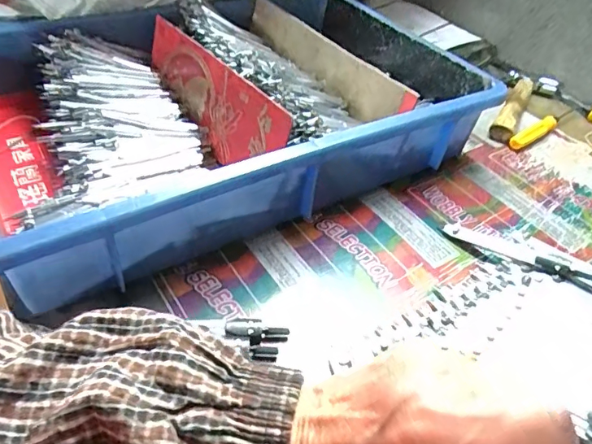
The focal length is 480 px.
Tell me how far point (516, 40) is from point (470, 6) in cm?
8.2

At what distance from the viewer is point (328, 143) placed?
0.344m

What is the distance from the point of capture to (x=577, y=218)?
43.1cm

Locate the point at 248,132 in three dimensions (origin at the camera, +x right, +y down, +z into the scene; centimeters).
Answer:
(-3.9, -7.3, 39.8)

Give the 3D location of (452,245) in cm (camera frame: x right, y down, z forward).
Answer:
(12.7, 1.9, 39.3)

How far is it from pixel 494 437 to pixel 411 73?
0.429m

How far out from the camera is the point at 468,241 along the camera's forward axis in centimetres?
39.0

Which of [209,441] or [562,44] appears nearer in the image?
[209,441]

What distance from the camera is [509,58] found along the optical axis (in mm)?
639

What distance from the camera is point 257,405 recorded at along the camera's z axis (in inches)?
7.80

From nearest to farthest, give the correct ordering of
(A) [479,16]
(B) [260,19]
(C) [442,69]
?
(C) [442,69]
(B) [260,19]
(A) [479,16]

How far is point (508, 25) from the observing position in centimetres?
62.7

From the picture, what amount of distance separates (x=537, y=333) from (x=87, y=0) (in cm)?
48.4

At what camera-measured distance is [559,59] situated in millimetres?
585

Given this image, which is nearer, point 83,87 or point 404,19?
point 83,87

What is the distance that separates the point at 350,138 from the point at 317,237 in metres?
0.085

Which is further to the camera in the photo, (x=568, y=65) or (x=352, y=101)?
(x=568, y=65)

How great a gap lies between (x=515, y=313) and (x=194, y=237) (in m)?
0.222

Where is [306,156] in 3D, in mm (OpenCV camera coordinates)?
(7, -46, 338)

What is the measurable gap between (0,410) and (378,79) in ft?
1.176

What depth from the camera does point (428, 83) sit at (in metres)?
0.504

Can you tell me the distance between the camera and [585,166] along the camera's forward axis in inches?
19.19

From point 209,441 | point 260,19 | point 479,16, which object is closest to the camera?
point 209,441
